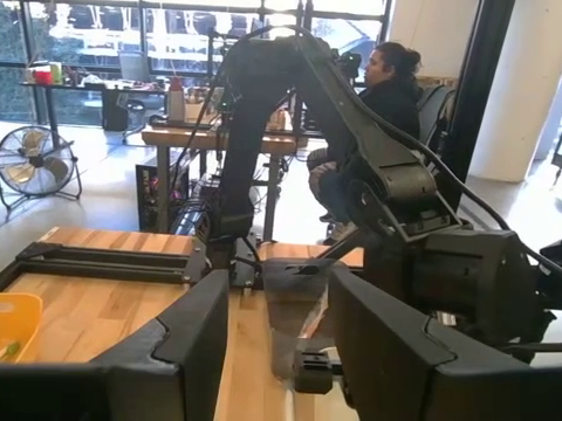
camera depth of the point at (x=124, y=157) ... 423 centimeters
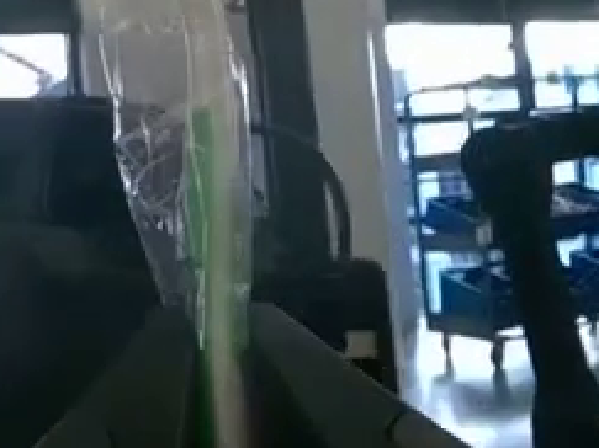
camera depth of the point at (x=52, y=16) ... 443 centimeters
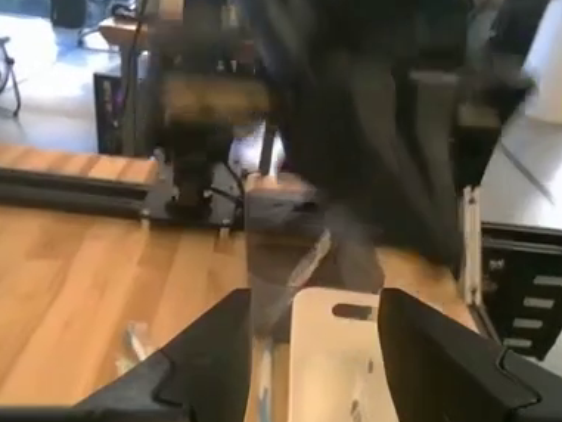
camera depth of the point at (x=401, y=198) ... 17 centimeters
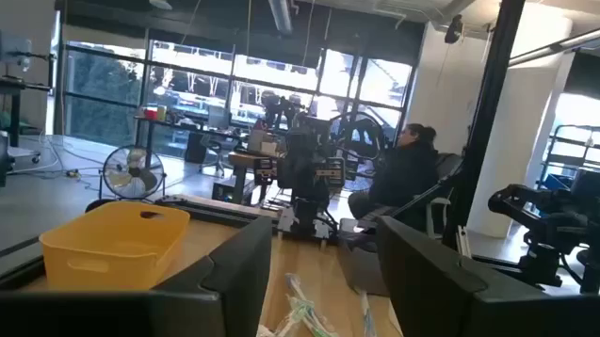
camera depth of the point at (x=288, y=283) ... 53 centimeters
